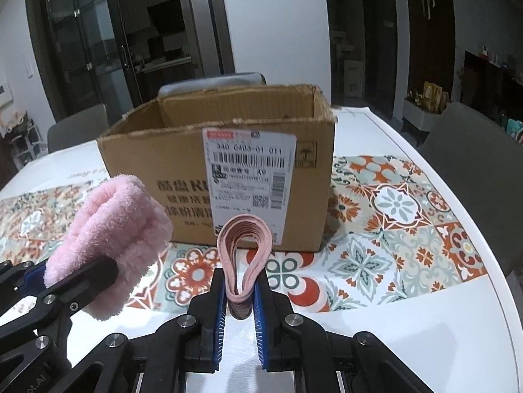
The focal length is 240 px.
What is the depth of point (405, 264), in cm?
21.8
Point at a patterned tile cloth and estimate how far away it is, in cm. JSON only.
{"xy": [393, 243], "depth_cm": 24.3}
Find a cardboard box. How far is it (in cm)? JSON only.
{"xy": [156, 144], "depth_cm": 19.4}
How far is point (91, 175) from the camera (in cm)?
50.1
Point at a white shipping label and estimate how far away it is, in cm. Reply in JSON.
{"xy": [250, 167], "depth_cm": 19.2}
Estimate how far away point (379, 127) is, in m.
0.488
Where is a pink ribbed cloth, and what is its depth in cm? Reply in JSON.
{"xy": [120, 222], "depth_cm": 11.9}
